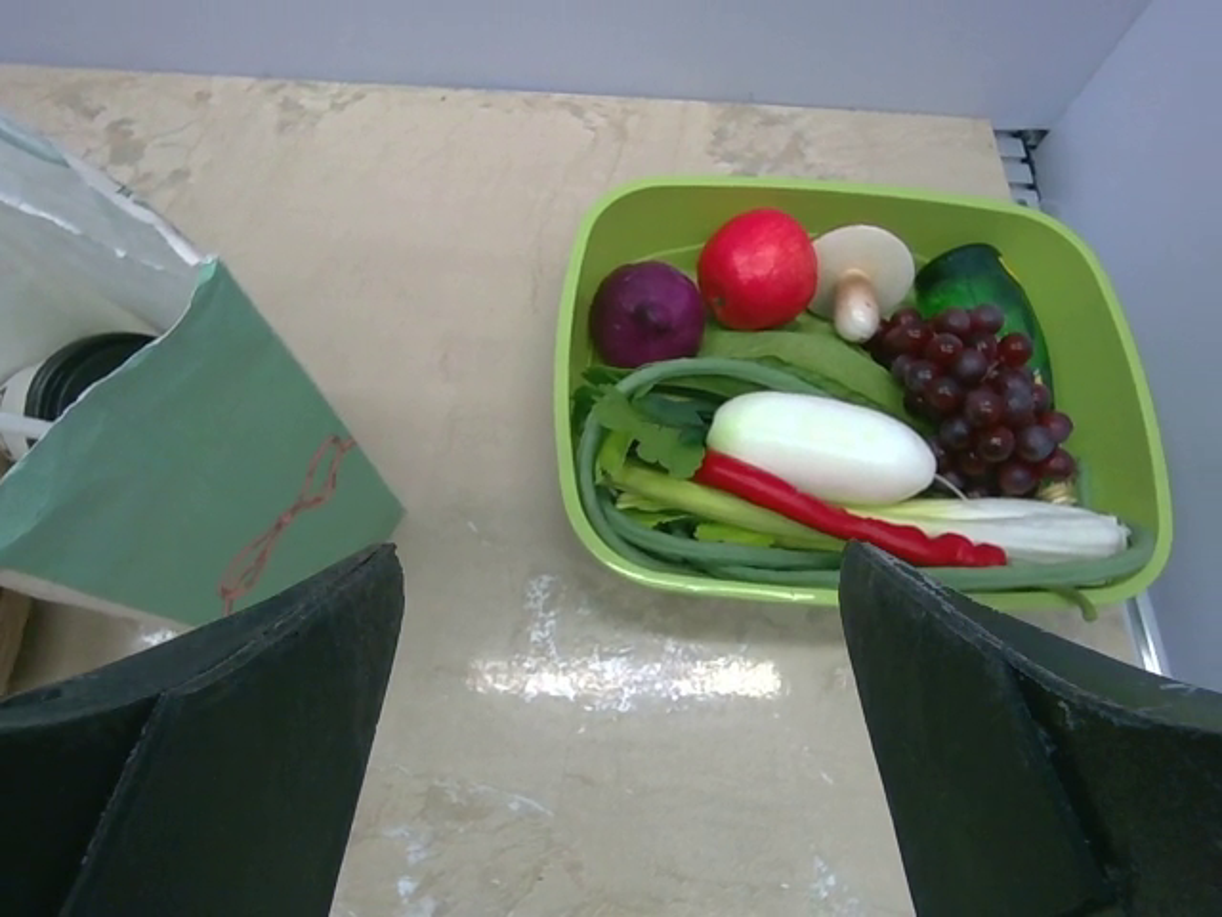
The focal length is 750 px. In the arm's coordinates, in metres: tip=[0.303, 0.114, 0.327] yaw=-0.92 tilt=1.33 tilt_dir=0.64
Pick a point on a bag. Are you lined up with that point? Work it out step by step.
Bag: pixel (201, 482)
Spot straight below the gripper: (592, 737)
Gap right in the image ~ -0.144 m
Gap up in the image ~ 0.062 m
Image right, in the arm's axes = (cos(yaw), sin(yaw)) = (cos(-0.92), sin(-0.92)) = (0.606, -0.796)
Image up, in the arm's axes = (-sin(yaw), cos(yaw)) = (0.796, 0.606)
Move = gap right * image right + gap up * image up = -0.144 * (0.606, -0.796) + 0.062 * (0.796, 0.606) = (-0.038, 0.152) m
Target = tip + move = (0.303, 0.114) + (-0.038, 0.152) = (0.265, 0.266) m
Distance to move = sqrt((-0.038)**2 + 0.152**2) = 0.157 m
Lined up (within 0.02 m)? 0.157 >= 0.02, so no
